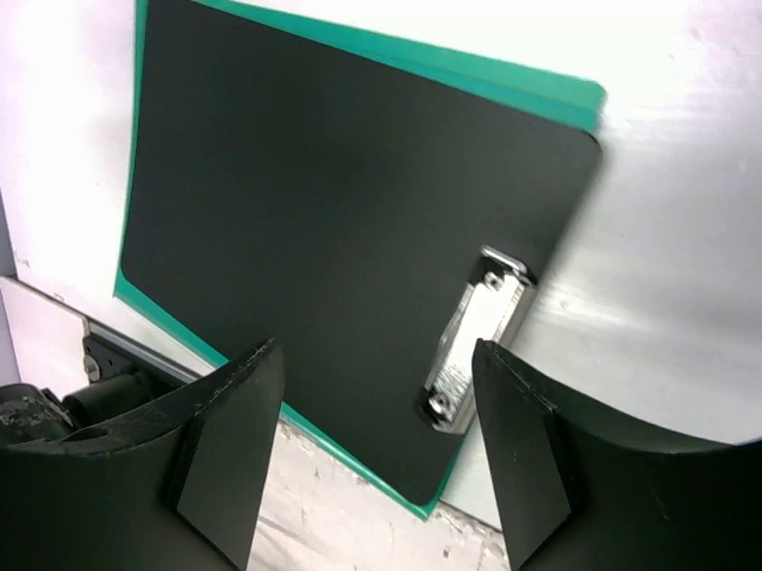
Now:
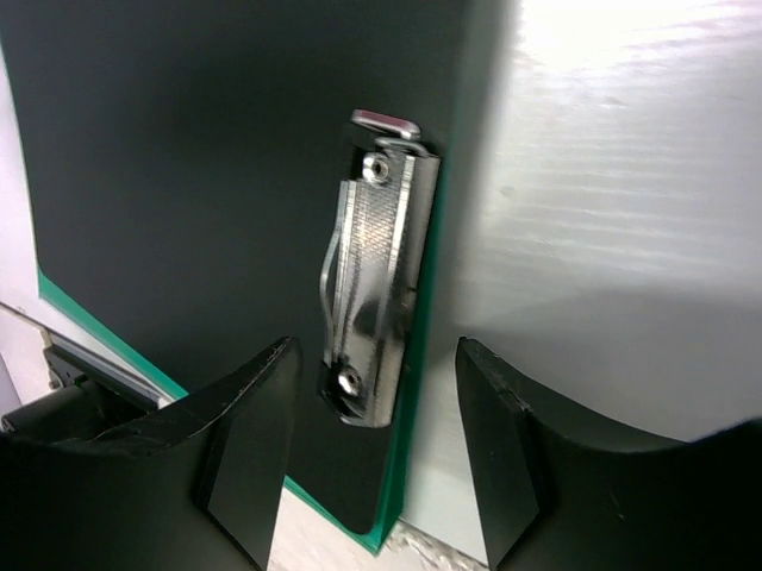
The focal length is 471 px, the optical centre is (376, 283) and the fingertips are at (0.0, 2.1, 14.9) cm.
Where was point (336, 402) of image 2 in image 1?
[430, 415]
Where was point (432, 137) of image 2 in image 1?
[534, 275]
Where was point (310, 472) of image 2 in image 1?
[383, 462]
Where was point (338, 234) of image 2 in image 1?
[460, 315]
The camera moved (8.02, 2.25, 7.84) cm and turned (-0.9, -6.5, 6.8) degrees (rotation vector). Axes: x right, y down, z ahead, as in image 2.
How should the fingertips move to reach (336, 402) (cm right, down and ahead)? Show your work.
In image 1: (430, 415)
Lens distortion: small
Corrected for the turn = (430, 415) rotated by (0.9, 6.5, -6.8) degrees = (500, 399)
Parallax in x = 500 - 336 = 164 px
Pixels from centre = 500 - 376 = 124 px
Depth = (focal length × move right - pixels from centre × move ahead) / parallax = (471 × 8.02 - 124 × 7.84) / 164 = (3777.42 - 972.16) / 164 = 2805.26 / 164 = 17.1 cm
Right of the camera = (x - centre x) × depth / focal length = (336 - 376) × 17.1 / 471 = -1.5 cm
Down from the camera = (y - centre y) × depth / focal length = (402 - 283) × 17.1 / 471 = 4.3 cm
Offset = (right, down, depth) - fingertips = (-1.5, 4.3, 17.1) - (0.0, 2.1, 14.9) = (-1.5, 2.2, 2.2) cm
If I closed now, would that point be between the fingertips? no
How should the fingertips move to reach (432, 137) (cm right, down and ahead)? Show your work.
In image 1: (534, 275)
Lens distortion: small
Corrected for the turn = (534, 275) rotated by (0.9, 6.5, -6.8) degrees = (593, 244)
Parallax in x = 593 - 432 = 161 px
Pixels from centre = 593 - 376 = 217 px
Depth = (focal length × move right - pixels from centre × move ahead) / parallax = (471 × 8.02 - 217 × 7.84) / 161 = (3777.42 - 1701.28) / 161 = 2076.14 / 161 = 12.9 cm
Right of the camera = (x - centre x) × depth / focal length = (432 - 376) × 12.9 / 471 = 1.5 cm
Down from the camera = (y - centre y) × depth / focal length = (137 - 283) × 12.9 / 471 = -4.0 cm
Offset = (right, down, depth) - fingertips = (1.5, -4.0, 12.9) - (0.0, 2.1, 14.9) = (1.5, -6.1, -2.0) cm
If I closed now, would that point be between the fingertips? no
